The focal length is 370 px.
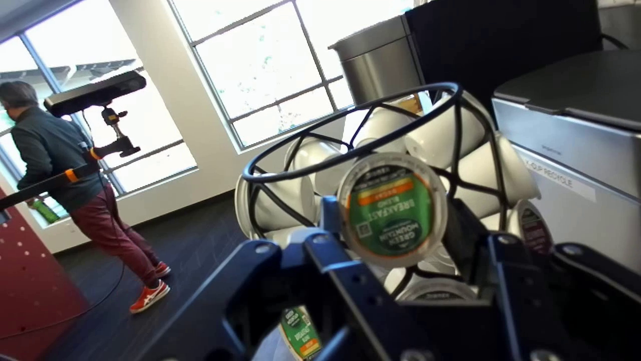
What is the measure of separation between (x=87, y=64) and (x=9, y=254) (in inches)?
89.83

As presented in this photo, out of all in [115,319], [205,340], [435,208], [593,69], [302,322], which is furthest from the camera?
[115,319]

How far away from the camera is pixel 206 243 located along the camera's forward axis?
11.482ft

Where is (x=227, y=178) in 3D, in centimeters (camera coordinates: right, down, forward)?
(-115.6, -3.9, 444.7)

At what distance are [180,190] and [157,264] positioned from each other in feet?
5.67

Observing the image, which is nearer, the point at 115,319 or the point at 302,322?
the point at 302,322

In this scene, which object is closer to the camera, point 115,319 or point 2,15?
point 115,319

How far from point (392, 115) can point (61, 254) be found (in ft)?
19.78

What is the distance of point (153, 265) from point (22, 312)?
0.98 m

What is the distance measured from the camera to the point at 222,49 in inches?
155.27

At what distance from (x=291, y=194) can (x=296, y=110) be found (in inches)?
157.08

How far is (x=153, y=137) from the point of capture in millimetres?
4409

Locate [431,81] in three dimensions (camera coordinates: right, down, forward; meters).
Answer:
(0.152, -0.139, 0.513)

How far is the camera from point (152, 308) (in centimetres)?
273.8

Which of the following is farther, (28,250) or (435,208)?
(28,250)

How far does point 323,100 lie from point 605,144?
12.895 feet

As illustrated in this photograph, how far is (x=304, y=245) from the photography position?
0.12m

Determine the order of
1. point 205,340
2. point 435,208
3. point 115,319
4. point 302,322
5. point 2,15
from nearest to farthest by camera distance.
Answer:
point 205,340
point 435,208
point 302,322
point 115,319
point 2,15

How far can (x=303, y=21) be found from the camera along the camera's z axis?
372.8cm

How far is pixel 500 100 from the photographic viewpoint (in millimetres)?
359

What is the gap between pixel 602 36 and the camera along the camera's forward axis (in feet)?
1.54

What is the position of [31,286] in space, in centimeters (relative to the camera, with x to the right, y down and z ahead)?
(-230.9, 82.9, 291.7)

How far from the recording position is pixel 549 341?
0.07 meters
